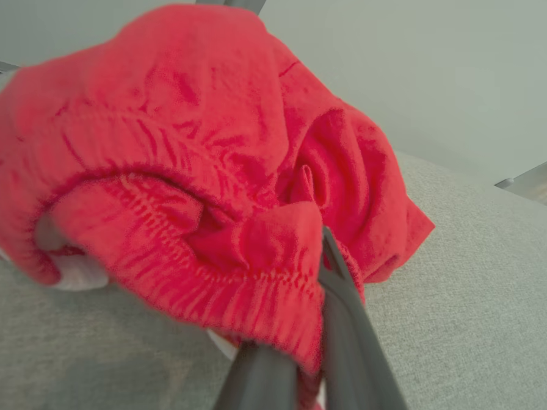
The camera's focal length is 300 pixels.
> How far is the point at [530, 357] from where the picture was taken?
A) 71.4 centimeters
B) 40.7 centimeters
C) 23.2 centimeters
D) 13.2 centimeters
C
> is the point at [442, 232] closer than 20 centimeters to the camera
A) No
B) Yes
A
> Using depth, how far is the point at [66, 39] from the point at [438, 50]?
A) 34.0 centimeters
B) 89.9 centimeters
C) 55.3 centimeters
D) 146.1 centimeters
C
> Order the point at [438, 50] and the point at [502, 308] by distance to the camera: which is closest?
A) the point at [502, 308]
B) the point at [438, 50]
A
